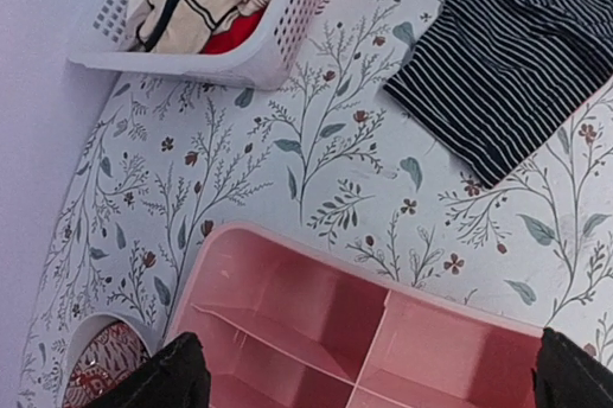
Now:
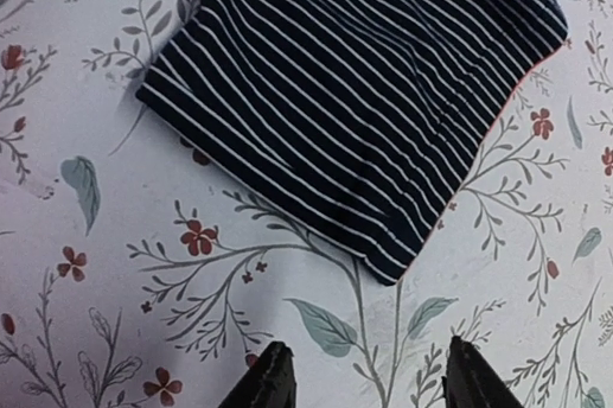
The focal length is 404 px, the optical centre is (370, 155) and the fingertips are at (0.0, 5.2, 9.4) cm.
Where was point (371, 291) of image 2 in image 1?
[561, 209]
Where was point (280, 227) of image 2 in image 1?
[512, 179]
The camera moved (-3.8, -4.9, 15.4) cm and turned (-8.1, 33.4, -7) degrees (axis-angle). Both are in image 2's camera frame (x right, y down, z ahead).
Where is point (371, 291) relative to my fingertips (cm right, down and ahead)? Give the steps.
Match in image 1: (561, 209)
Lens distortion: large, but it has little effect on this depth
Without the rotation = (561, 209) rotated by (8.1, -33.4, 7) degrees = (308, 155)
Disparity in y = 155 - 291 = -136 px
Pixels from centre = 155 - 155 = 0 px
Depth = (focal length · move down - pixels from centre · move ahead) / disparity = (404 · (-4.9) - 0 · 15.4) / (-136) = (-1979.6 - 0) / (-136) = -1979.6 / (-136) = 14.6 cm
Right of the camera ≈ 0.1 cm
Down from the camera ≈ 5.1 cm
From the fingertips = (right, down, depth) - fingertips = (0.1, 5.1, 14.6) - (0.0, 5.2, 9.4) = (0.1, -0.1, 5.2) cm
Between the fingers? no
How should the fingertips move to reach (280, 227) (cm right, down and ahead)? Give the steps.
Match in image 1: (512, 179)
Lens distortion: small
Without the rotation = (512, 179) rotated by (8.1, -33.4, 7) degrees = (269, 123)
Disparity in y = 123 - 227 = -104 px
Pixels from centre = 123 - 155 = -32 px
Depth = (focal length · move down - pixels from centre · move ahead) / disparity = (404 · (-4.9) - (-32) · 15.4) / (-104) = (-1979.6 - (-492.8)) / (-104) = -1486.8 / (-104) = 14.3 cm
Right of the camera = (x - centre x) · depth / focal length = (280 - 370) · 14.3 / 404 = -3.2 cm
Down from the camera = (y - centre y) · depth / focal length = (227 - 155) · 14.3 / 404 = 2.5 cm
From the fingertips = (right, down, depth) - fingertips = (-3.2, 2.5, 14.3) - (0.0, 5.2, 9.4) = (-3.2, -2.7, 4.9) cm
Between the fingers? no
